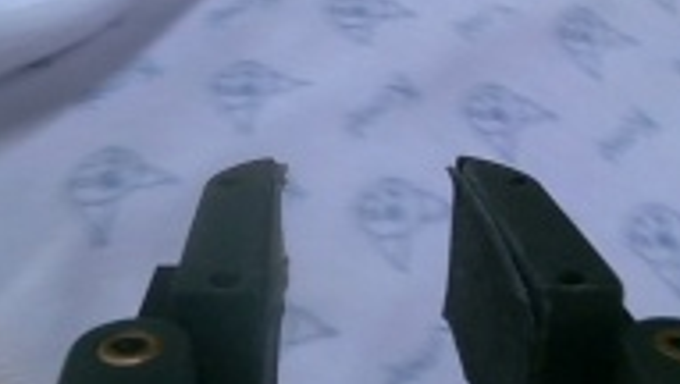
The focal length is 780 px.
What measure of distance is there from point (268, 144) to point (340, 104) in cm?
2.8

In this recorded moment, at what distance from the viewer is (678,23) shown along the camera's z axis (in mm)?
296

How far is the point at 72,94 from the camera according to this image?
22.4 centimetres

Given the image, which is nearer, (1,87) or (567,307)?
(567,307)

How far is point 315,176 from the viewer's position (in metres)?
0.224

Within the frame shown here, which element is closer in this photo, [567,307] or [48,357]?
[567,307]

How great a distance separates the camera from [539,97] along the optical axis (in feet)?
0.852

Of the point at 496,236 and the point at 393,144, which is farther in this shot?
the point at 393,144

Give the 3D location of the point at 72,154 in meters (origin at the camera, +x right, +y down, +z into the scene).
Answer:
(-0.075, -0.011, 0.212)

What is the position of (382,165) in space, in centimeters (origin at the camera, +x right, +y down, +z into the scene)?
(1.2, -0.8, 23.1)

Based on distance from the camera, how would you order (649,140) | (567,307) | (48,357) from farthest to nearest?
(649,140), (48,357), (567,307)

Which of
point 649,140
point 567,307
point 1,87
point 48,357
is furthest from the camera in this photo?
point 649,140

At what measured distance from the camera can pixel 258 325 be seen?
0.078 metres

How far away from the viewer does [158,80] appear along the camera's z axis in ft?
0.766

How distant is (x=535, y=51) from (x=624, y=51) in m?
0.035

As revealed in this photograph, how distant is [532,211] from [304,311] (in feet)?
0.390

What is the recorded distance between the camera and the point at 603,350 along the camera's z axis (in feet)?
0.242

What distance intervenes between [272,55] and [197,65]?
0.025 meters

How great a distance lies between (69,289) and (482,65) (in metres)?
0.152

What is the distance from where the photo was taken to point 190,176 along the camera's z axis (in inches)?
8.50

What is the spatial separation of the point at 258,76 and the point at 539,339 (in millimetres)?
182

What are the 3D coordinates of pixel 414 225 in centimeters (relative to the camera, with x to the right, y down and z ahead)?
(2.1, 0.9, 22.1)

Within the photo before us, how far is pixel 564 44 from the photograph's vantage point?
0.277 meters
